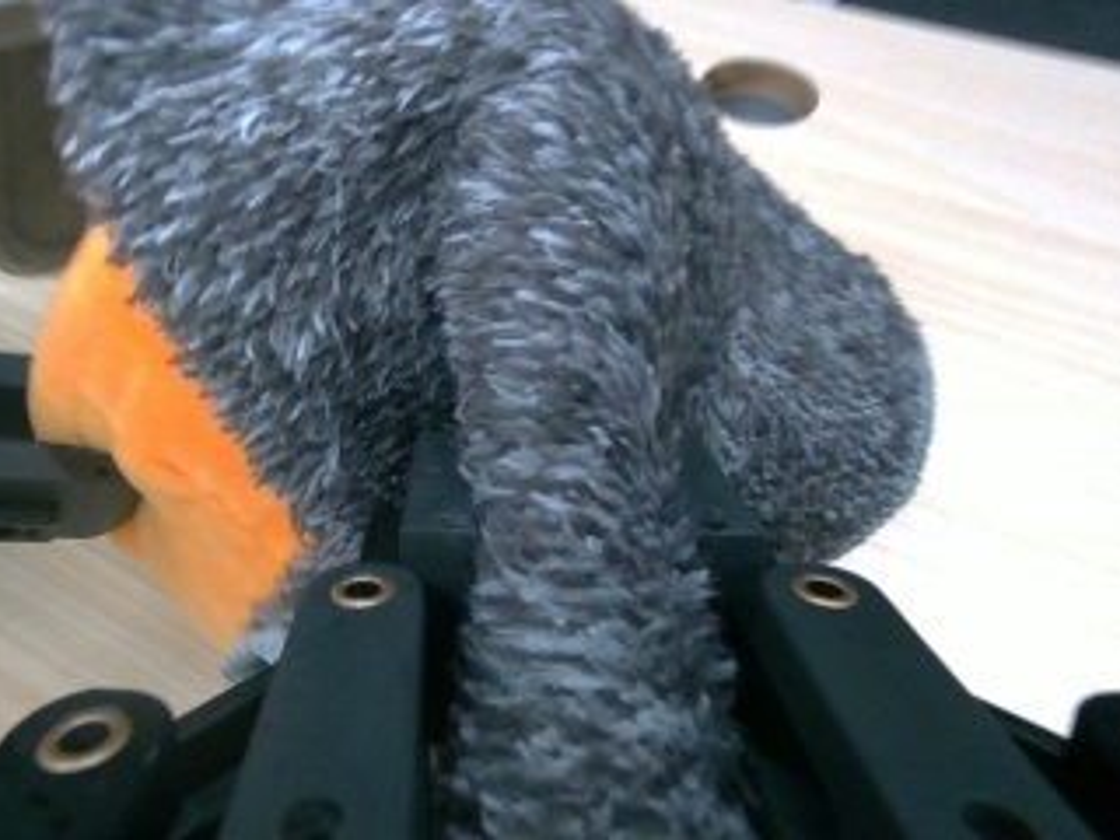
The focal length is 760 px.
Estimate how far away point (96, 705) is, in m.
0.061
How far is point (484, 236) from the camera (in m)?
0.082
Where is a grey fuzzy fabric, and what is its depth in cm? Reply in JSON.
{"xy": [582, 351], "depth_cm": 7.8}
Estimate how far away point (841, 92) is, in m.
0.325
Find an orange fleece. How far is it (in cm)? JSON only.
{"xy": [162, 474], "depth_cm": 12.2}
